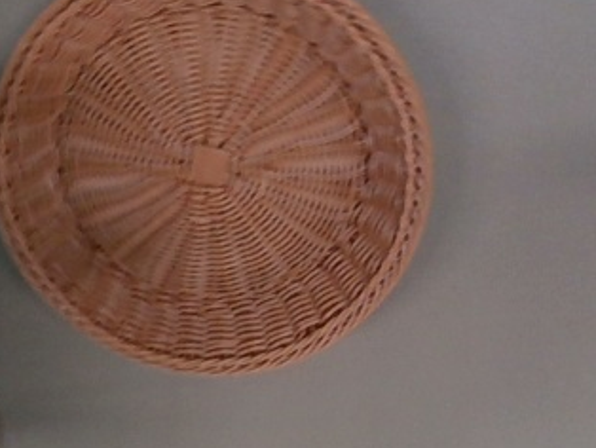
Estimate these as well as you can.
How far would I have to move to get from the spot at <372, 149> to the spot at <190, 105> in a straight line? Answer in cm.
That's roughly 12.8 cm.
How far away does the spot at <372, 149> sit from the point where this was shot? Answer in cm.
Roughly 51.2 cm.
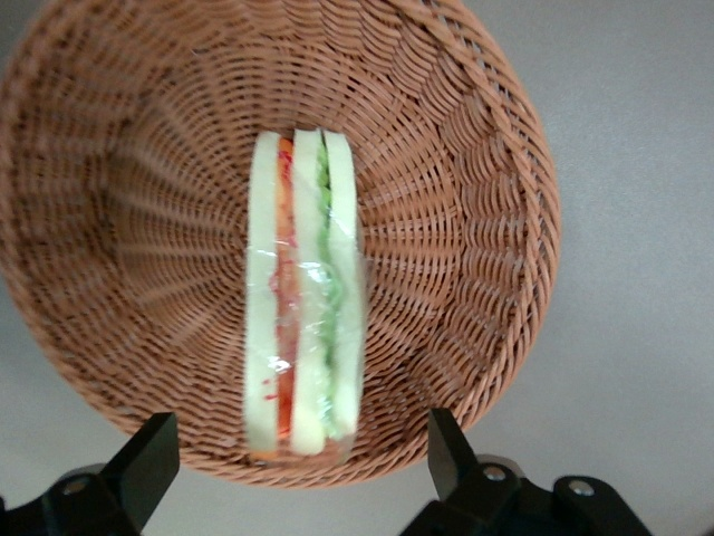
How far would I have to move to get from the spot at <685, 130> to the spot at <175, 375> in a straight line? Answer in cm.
That's roughly 33.8 cm.
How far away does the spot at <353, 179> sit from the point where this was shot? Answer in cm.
Roughly 20.7 cm.
